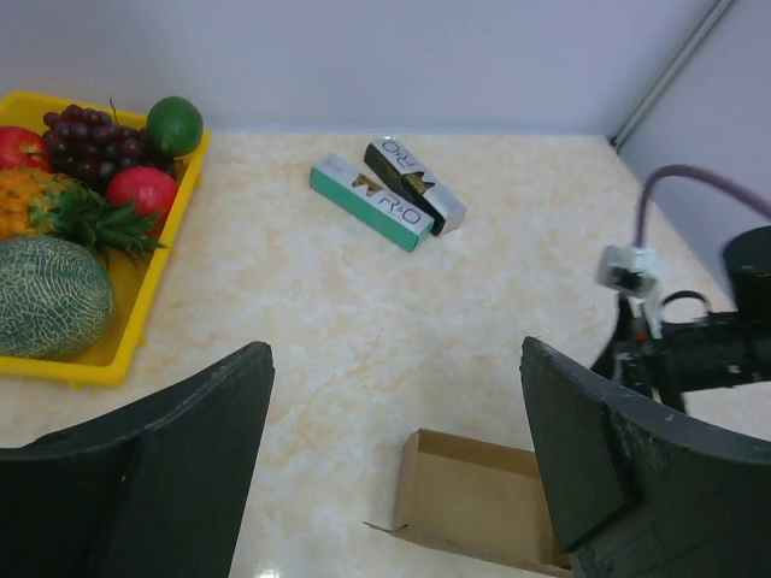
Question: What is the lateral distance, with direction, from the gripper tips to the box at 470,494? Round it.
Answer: right 8 cm

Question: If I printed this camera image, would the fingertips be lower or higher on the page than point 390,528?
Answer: higher

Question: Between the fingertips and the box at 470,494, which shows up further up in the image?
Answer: the fingertips

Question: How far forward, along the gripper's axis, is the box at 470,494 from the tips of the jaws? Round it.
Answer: 8 cm

